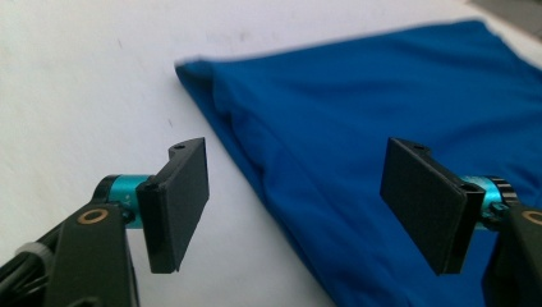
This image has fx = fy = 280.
**Question:** Is the gap between the camera and the spot at (350, 252) smaller than 3 inches?
**Answer:** No

**Question:** Could you estimate how much farther the spot at (138, 117) is from the camera than the spot at (299, 248)?
**Answer:** Roughly 1.1 inches

**Question:** Depth estimate for the spot at (353, 261), please.
**Answer:** Roughly 4.9 inches

